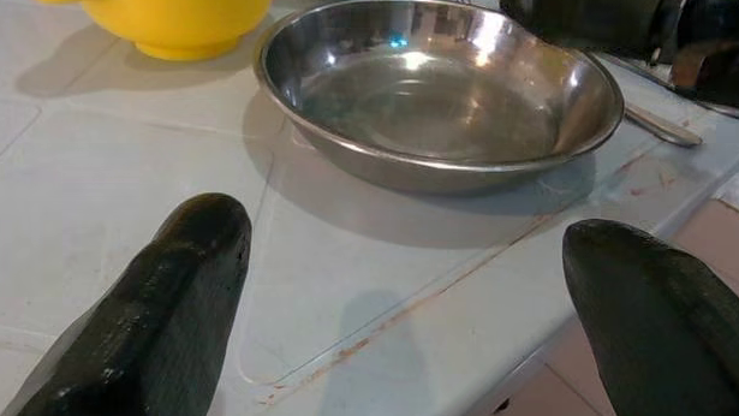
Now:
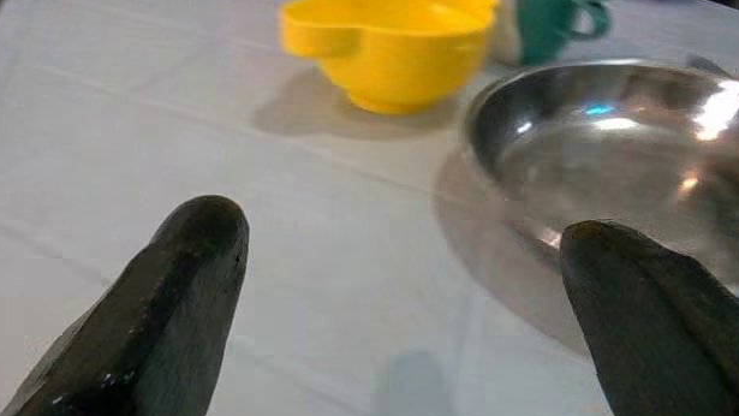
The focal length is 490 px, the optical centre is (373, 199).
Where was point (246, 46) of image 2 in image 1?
[14, 3]
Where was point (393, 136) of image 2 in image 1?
[190, 83]
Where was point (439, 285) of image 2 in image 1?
hidden
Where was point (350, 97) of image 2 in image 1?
[140, 48]
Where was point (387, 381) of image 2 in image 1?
hidden
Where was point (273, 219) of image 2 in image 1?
[40, 190]
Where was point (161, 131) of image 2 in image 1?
out of view
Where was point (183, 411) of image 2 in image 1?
on the gripper
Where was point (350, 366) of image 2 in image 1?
hidden
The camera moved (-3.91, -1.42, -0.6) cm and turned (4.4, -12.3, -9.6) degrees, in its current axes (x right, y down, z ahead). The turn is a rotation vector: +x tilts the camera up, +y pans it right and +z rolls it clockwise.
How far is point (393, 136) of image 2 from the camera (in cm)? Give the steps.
Match in image 1: (190, 83)
Lens distortion: small
Without the rotation = (190, 83) rotated by (-4.4, 12.3, 9.6) degrees = (321, 108)
Shift in x = 321 - 393 = -72 px
Pixels from centre = 321 - 373 = -52 px
Depth = (focal length * move right - pixels from centre * move ahead) / shift = (490 * (-3.91) - (-52) * (-0.6)) / (-72) = (-1915.9 - 31.2) / (-72) = -1947.1 / (-72) = 27.0 cm
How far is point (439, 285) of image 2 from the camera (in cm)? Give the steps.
Match in image 1: hidden, so can't triangulate
Depth by eye: about 18.8 cm
